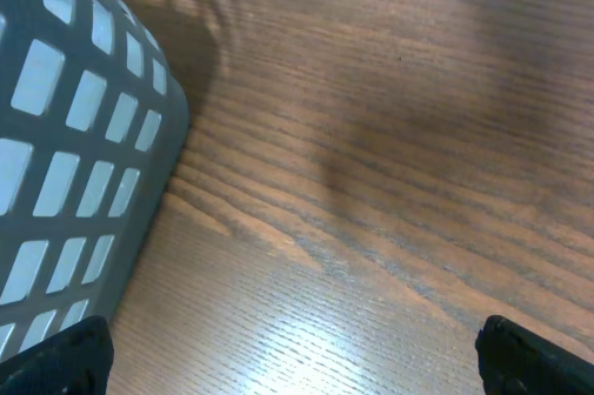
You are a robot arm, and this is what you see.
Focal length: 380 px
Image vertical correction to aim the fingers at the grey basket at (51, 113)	up
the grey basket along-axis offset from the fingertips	5 cm
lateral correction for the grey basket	8 cm left
